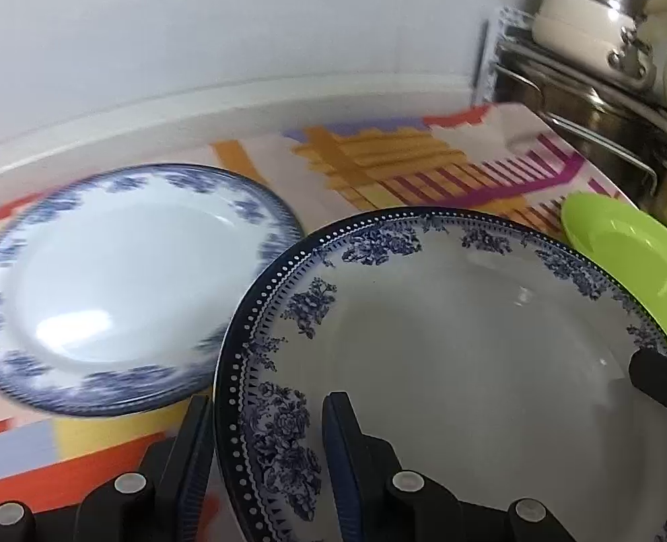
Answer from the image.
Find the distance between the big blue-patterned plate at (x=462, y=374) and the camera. 159 millimetres
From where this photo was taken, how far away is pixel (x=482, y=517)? 72 millimetres
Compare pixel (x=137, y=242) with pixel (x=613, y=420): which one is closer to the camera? Pixel (x=613, y=420)
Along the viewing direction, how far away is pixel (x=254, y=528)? 87 millimetres
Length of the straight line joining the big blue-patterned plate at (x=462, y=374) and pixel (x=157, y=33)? 313 millimetres
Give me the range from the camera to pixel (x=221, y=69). 316 millimetres
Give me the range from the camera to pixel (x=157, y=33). 265 millimetres
